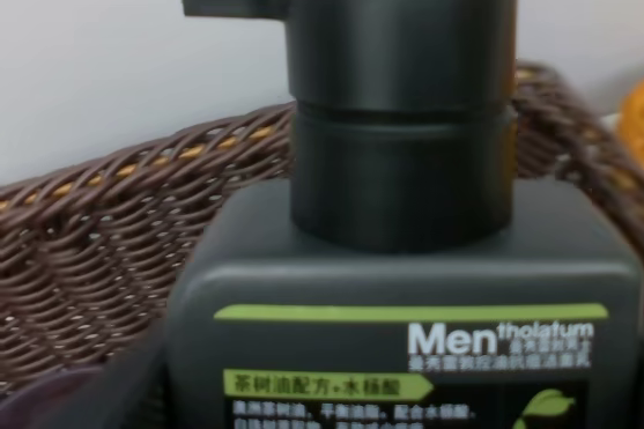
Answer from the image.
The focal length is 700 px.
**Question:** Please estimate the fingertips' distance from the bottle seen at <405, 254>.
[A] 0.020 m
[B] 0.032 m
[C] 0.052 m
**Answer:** B

